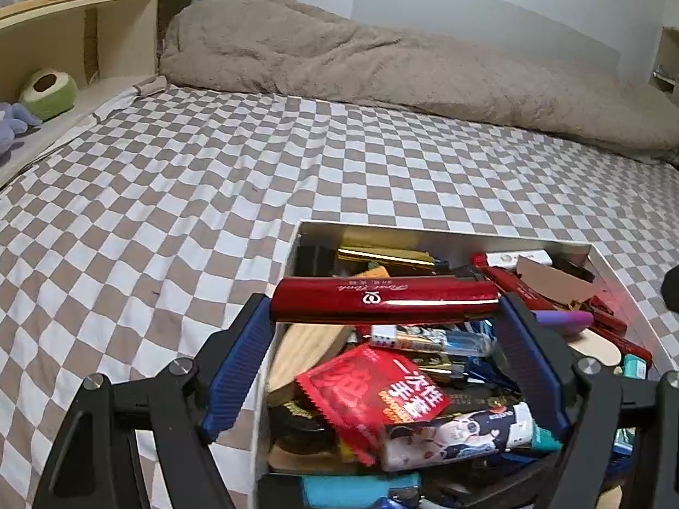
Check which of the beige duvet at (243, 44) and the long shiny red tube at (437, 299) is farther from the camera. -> the beige duvet
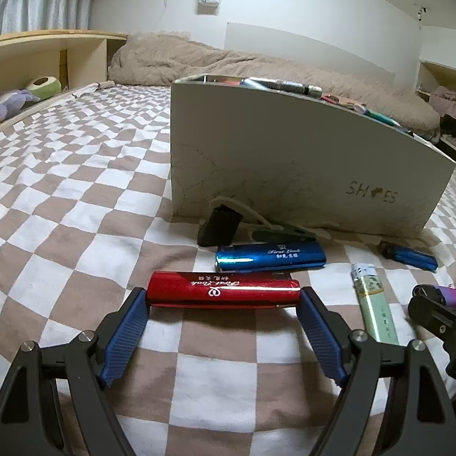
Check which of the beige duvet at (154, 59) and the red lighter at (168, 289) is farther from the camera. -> the beige duvet
